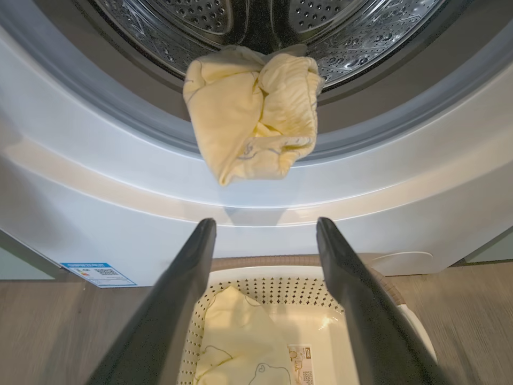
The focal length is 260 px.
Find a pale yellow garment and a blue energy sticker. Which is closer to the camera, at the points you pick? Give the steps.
Pale yellow garment: at (250, 91), depth ≈ 22.2 cm
Blue energy sticker: at (101, 274), depth ≈ 40.3 cm
Depths: 22.2 < 40.3
Closer to the camera: pale yellow garment
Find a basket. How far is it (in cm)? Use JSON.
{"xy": [277, 279], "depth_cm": 39.2}
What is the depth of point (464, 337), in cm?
43.3
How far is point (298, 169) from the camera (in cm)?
24.5
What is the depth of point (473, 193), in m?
0.253
